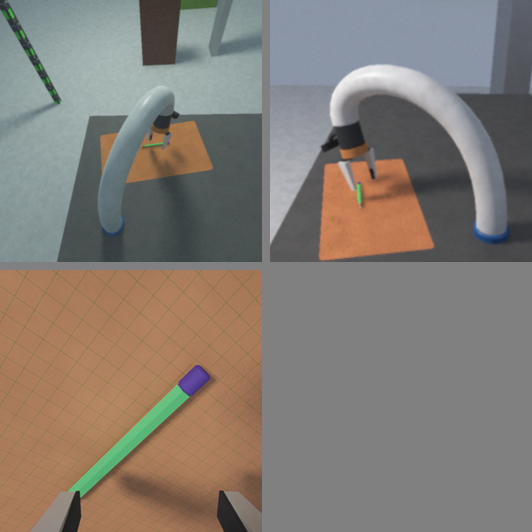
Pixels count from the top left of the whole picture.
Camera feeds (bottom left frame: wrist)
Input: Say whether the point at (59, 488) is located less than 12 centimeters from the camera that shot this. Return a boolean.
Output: false
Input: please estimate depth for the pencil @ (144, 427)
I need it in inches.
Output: 5.6 inches
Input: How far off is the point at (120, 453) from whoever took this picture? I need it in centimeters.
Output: 15.1 centimeters
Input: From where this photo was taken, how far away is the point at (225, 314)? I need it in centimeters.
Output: 12.1 centimeters
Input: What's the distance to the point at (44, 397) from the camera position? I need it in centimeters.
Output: 13.9 centimeters
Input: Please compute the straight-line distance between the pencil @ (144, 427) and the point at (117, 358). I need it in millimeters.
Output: 41 millimeters
